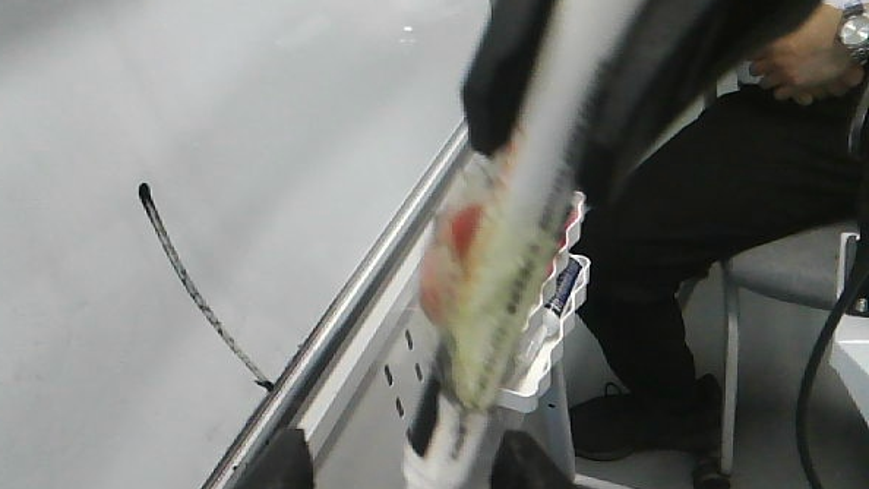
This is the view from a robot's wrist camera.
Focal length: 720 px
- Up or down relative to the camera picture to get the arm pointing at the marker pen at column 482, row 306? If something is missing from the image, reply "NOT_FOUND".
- up
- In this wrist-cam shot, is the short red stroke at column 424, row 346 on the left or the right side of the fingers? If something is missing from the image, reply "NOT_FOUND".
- NOT_FOUND
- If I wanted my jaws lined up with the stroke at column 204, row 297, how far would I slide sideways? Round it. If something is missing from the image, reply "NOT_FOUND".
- 9 cm to the left
